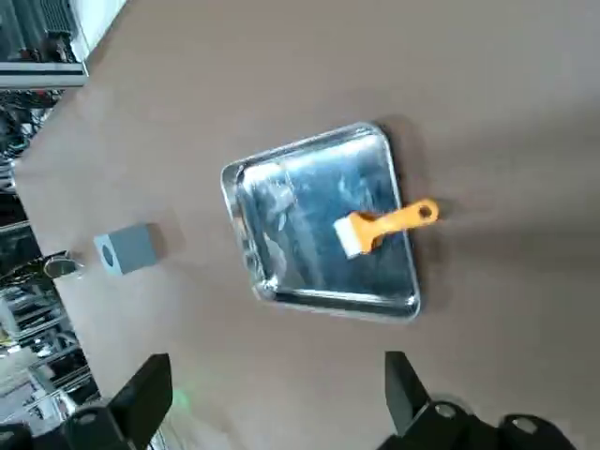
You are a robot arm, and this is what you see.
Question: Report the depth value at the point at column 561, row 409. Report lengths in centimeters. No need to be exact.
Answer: Somewhere near 31 cm.

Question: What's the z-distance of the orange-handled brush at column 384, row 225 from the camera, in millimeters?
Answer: 352 mm.

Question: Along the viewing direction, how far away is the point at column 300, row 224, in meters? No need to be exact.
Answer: That's 0.46 m.

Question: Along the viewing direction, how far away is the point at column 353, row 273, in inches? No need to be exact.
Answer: I'd say 17 in.

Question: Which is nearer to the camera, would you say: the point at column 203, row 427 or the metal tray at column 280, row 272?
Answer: Looks like the metal tray at column 280, row 272.

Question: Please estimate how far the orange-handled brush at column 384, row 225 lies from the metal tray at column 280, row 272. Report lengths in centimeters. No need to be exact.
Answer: I get 21 cm.

